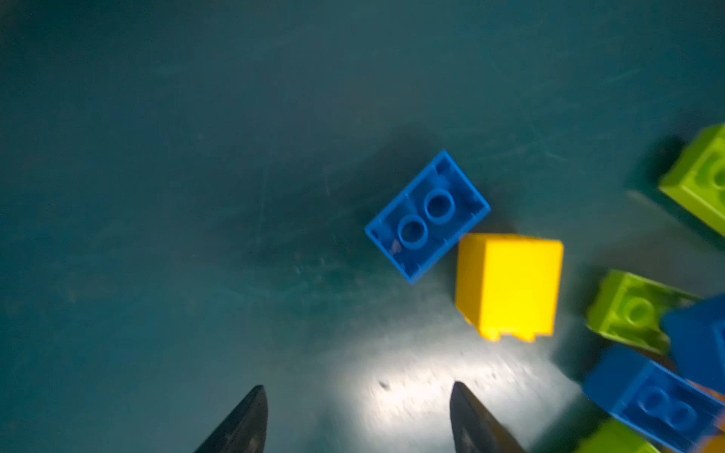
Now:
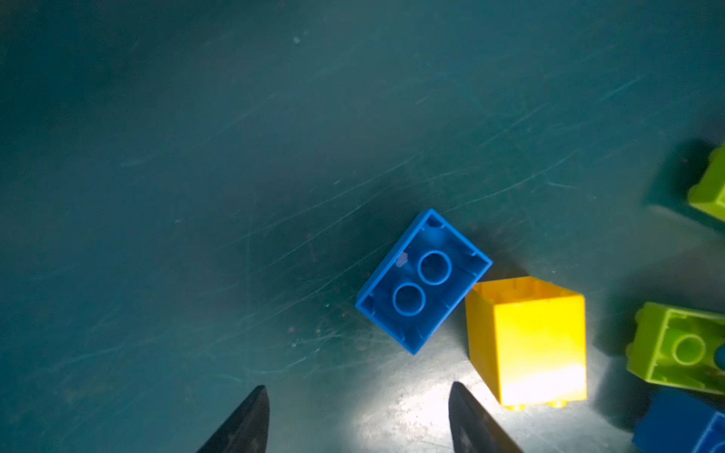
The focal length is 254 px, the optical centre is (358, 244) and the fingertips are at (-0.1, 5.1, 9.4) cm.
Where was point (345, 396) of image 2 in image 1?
[340, 325]
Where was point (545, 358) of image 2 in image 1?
[522, 293]
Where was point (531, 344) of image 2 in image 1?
[513, 281]
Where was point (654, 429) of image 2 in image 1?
[601, 377]
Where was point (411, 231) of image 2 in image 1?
[424, 171]
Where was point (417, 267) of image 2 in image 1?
[424, 206]
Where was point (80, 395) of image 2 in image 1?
[81, 294]
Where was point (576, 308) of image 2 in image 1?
[554, 254]
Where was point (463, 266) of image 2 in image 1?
[464, 210]
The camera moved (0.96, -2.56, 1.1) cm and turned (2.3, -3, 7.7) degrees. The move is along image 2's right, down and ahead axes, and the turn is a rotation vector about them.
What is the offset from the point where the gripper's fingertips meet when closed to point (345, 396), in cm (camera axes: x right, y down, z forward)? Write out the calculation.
Match in image 1: (340, 325)
Lens distortion: small, but non-square pixels can throw off triangulation
Depth by eye ≈ 13.4 cm
Right of the camera ≈ -0.7 cm
Down from the camera ≈ 7.4 cm
From the fingertips = (right, down, depth) − fingertips = (-0.7, 7.4, 13.4) − (-0.1, 5.1, 9.4) = (-0.6, 2.3, 4.0) cm
Between the fingers? no
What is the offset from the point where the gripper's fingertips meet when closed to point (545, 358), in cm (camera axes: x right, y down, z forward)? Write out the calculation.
Match in image 1: (522, 293)
Lens distortion: small
Corrected for the turn = (522, 293) rotated by (-2.3, 3, -7.7) degrees = (549, 281)
Parallax in y = 281 − 358 = -77 px
Pixels from centre = 281 − 244 = 37 px
Depth = (focal length × move down − pixels from centre × move ahead) ÷ parallax = (254 × (-2.56) − 37 × 1.1) ÷ (-77) = (-650.24 − 40.7) ÷ (-77) = -690.94 ÷ (-77) = 9.0 cm
Right of the camera ≈ 6.6 cm
Down from the camera ≈ 3.7 cm
From the fingertips = (right, down, depth) − fingertips = (6.6, 3.7, 9.0) − (-0.1, 5.1, 9.4) = (6.7, -1.4, -0.4) cm
Between the fingers? no
